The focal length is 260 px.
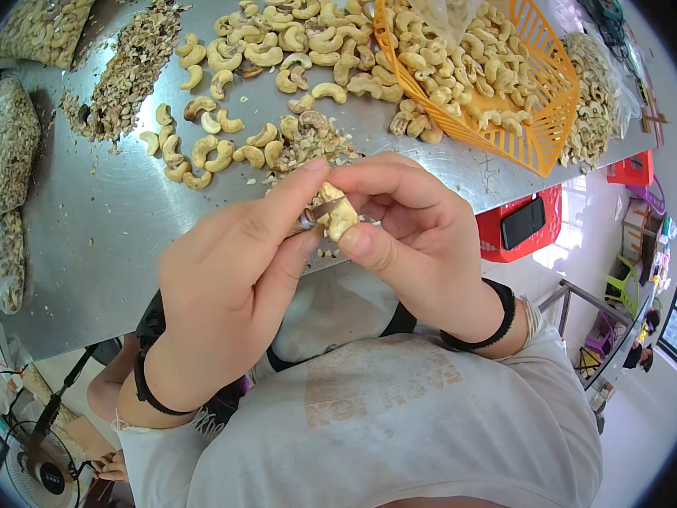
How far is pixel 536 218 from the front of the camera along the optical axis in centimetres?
50.4

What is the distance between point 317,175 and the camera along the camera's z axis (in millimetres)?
102

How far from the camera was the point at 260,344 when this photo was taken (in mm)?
119

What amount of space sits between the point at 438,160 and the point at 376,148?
0.203 ft

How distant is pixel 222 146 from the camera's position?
0.173 metres

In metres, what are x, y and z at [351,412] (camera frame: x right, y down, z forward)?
(0.010, 0.105, 0.150)

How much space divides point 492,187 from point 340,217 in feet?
0.676

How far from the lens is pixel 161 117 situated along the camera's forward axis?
0.520 feet

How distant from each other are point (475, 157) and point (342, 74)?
0.148 metres

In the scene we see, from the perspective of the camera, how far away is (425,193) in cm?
11.3

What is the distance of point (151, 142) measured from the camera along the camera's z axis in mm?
164

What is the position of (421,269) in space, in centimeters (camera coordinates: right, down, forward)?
(3.9, 0.7, 11.7)

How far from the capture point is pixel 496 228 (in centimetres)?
51.4

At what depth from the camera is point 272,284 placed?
0.388 feet

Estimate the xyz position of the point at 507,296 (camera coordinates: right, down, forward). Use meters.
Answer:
(0.142, 0.035, 0.183)
